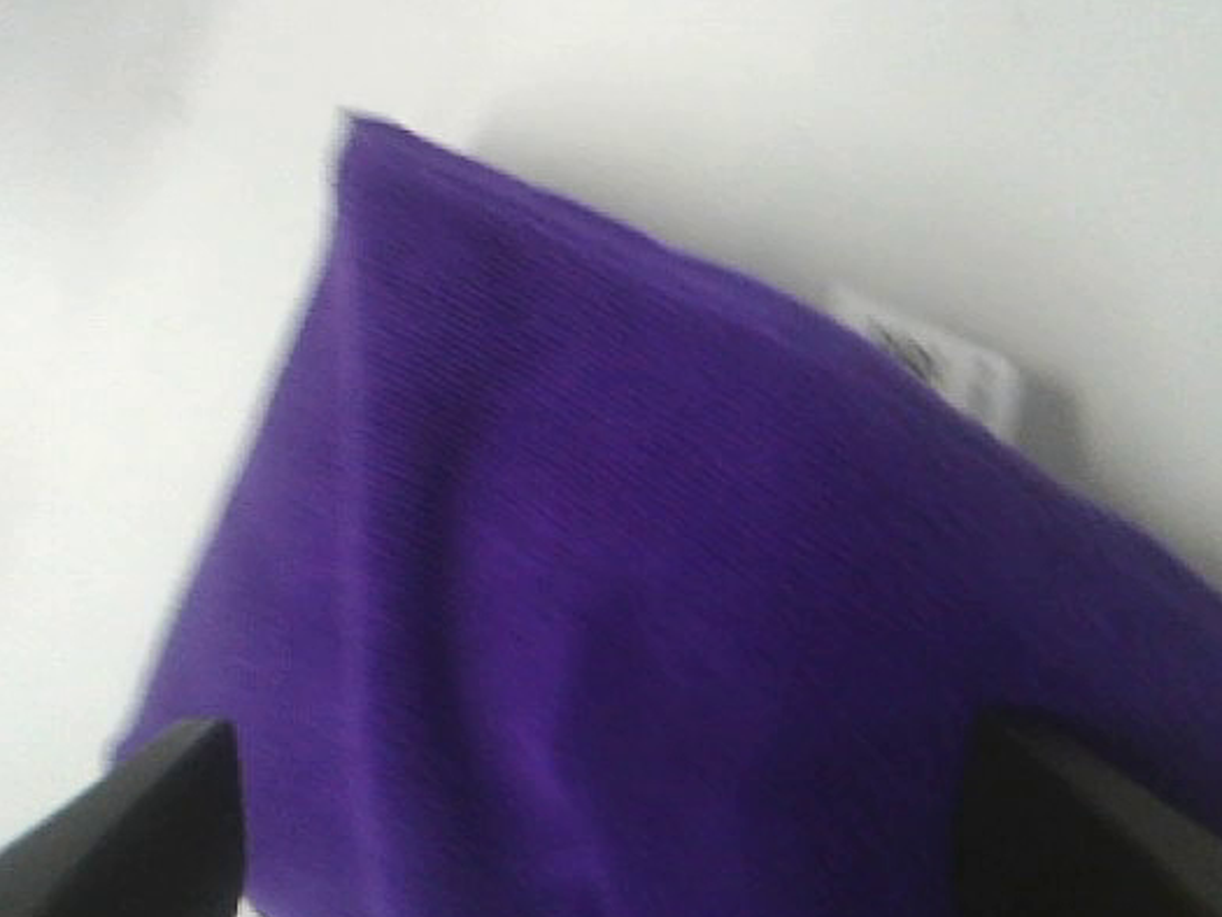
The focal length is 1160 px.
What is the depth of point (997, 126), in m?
0.201
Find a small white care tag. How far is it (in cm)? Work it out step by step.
Pixel: (976, 380)
Opposite edges: (844, 287), (1017, 408)
Size in pixels = √((1017 − 844)² + (408 − 287)²) = 211 px
Actual size ≈ 3.7 cm
Distance from the camera = focal length × actual size ÷ size in pixels = 1160 × 3.7 ÷ 211 = 20.3 cm
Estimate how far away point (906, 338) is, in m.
0.197
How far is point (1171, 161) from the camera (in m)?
0.190
